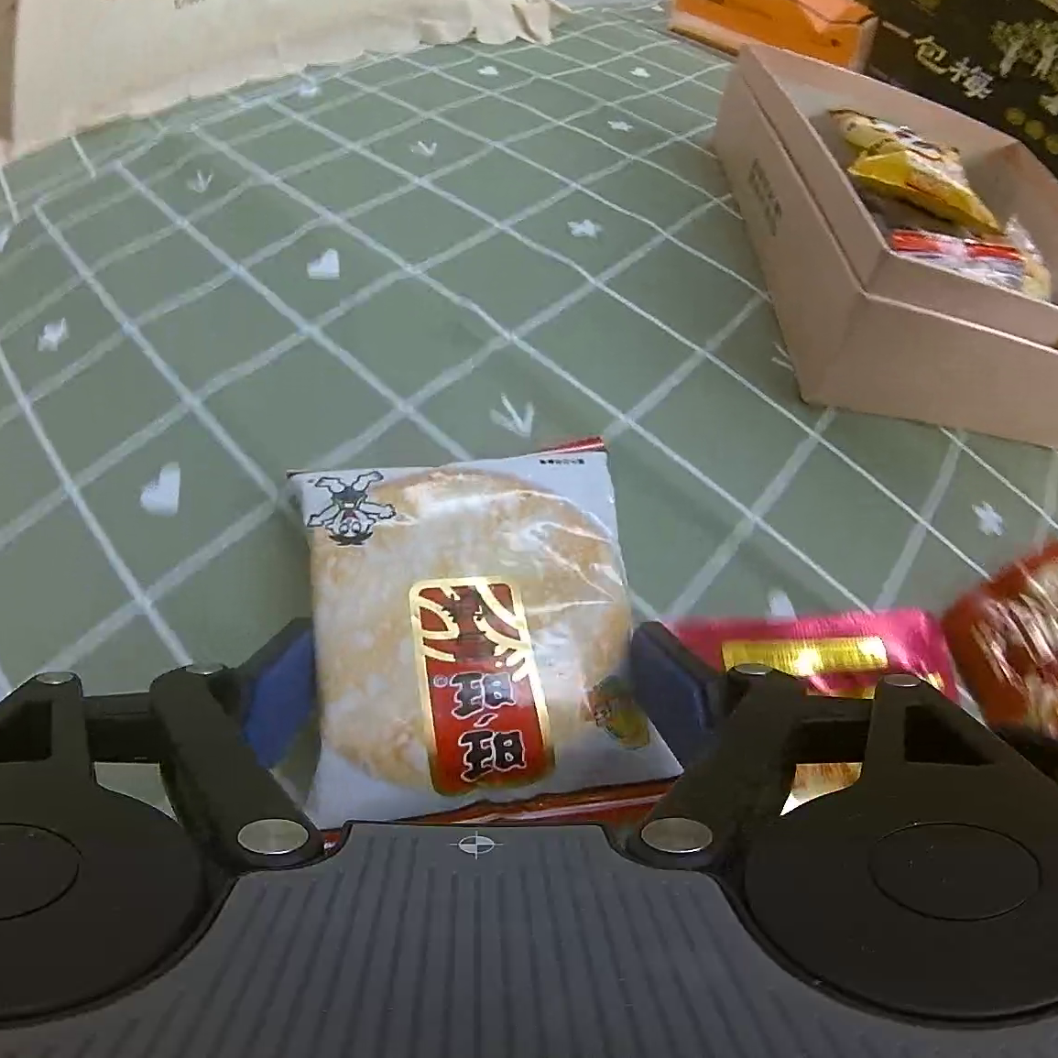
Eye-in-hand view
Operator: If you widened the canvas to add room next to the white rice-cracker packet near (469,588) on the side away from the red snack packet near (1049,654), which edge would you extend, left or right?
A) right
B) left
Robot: B)
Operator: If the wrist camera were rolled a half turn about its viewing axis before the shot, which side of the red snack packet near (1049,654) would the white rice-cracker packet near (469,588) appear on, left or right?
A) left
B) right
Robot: B)
